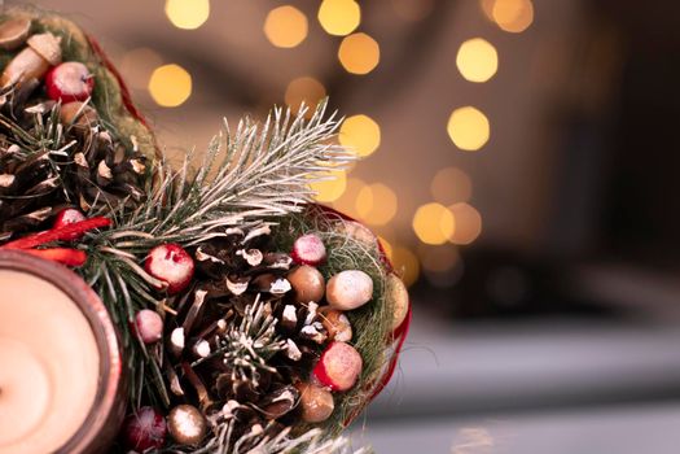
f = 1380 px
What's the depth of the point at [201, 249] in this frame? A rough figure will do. Depth: 42cm.
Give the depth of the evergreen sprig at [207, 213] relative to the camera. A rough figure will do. Roughly 44cm from the viewpoint.
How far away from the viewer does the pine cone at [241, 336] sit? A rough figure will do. About 42cm.
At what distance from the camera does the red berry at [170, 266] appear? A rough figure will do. The depth is 42cm.
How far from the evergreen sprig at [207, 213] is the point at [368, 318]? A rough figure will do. Around 6cm.
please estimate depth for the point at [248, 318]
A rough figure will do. Maybe 42cm.
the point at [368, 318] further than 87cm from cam no
